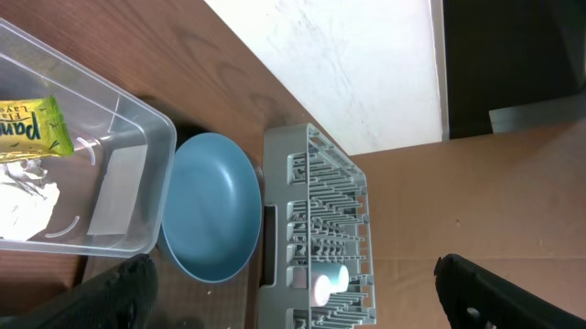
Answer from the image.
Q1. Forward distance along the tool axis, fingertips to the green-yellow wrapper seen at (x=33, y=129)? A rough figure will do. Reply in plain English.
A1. The approach-axis offset between the TCP and the green-yellow wrapper seen at (x=33, y=129) is 15 cm.

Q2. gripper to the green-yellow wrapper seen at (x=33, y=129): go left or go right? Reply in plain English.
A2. Relative to my fingers, the green-yellow wrapper seen at (x=33, y=129) is on my left.

